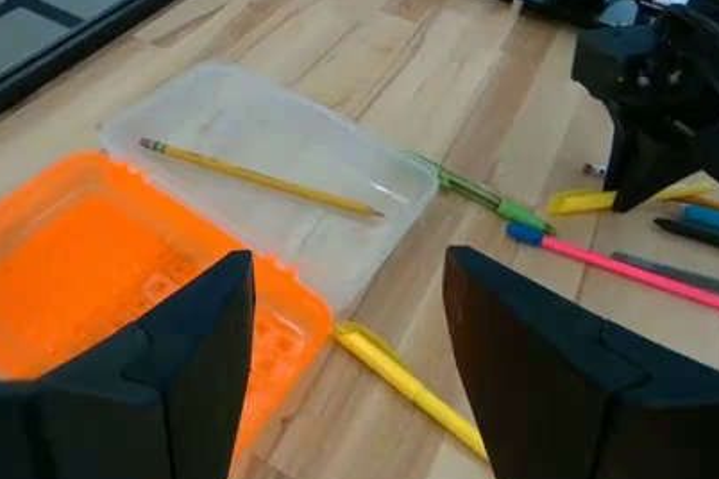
In a NumPy image array indexed as img[row, col] with row 0 at the top, is the row index of the yellow pencil @ x=161, y=149 larger than that of the pink pencil @ x=519, y=231?
(A) no
(B) yes
(A)
Measuring horizontal pixel position from the image's left edge, is the pink pencil @ x=519, y=231 farther from that edge than the yellow pencil @ x=161, y=149?
(A) yes
(B) no
(A)
Does dragging the yellow pencil @ x=161, y=149 rightward take it away from the middle of the image?
(A) no
(B) yes
(A)
Counting everything to the gripper's left as seen by the camera, is the pink pencil @ x=519, y=231 one of the things counted?
(A) no
(B) yes
(A)
